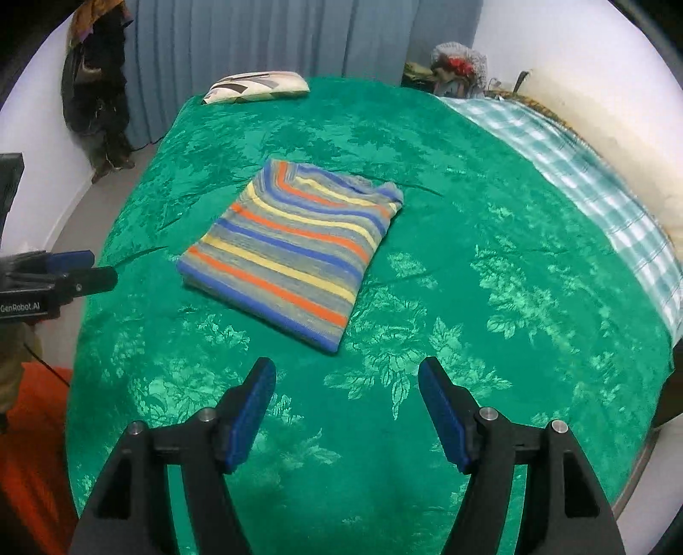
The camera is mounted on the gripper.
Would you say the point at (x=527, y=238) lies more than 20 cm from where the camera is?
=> Yep
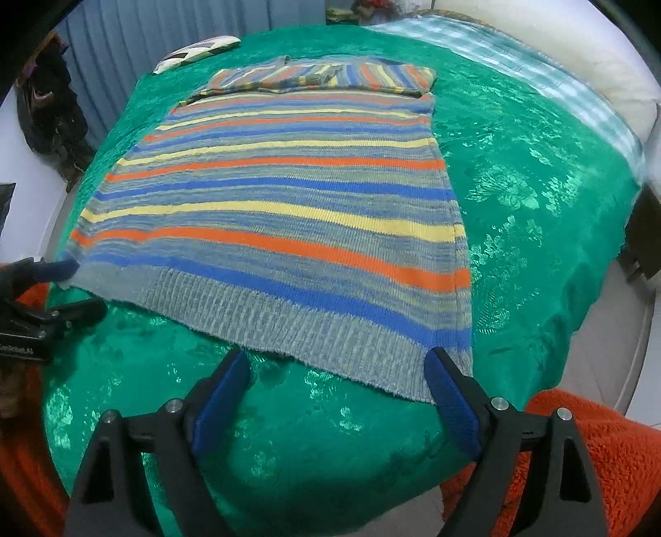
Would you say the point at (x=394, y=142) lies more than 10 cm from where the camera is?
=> Yep
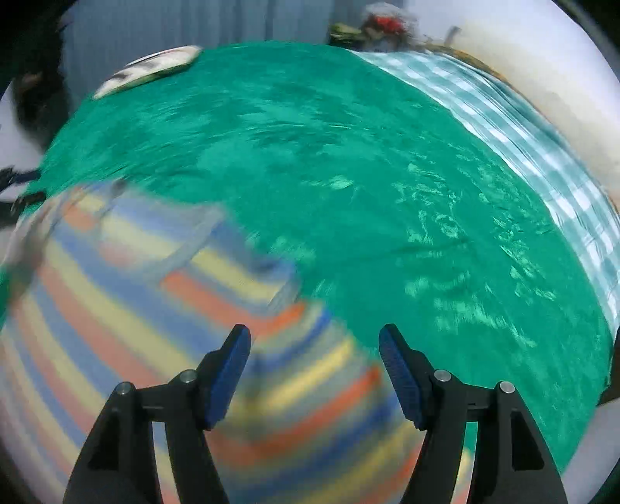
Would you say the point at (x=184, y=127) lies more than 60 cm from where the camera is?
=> Nope
